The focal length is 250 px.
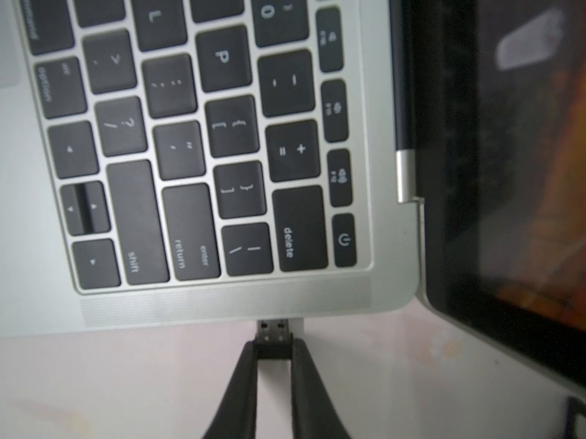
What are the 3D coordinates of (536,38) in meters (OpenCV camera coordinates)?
(0.045, -0.031, 0.049)

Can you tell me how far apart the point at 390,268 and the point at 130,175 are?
0.092 metres

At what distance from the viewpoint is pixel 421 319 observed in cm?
9.7

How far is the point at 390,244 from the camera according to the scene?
0.083 m

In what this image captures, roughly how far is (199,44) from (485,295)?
0.336 feet

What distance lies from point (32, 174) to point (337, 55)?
0.110 m

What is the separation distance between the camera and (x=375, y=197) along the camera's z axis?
8.1cm

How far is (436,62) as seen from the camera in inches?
2.66

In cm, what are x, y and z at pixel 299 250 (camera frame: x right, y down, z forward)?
(0.2, 1.0, 8.4)

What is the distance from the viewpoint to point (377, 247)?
0.083 metres

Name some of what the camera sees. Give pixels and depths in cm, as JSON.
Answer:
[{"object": "wireless mouse receiver", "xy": [273, 352], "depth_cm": 9.3}]

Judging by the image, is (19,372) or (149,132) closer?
(149,132)

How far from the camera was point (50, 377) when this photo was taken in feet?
0.330

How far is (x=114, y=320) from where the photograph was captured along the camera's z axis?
8.8 centimetres

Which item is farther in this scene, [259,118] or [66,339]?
[66,339]

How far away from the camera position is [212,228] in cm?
8.2

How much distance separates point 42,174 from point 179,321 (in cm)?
6.9

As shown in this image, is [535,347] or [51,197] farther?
[51,197]
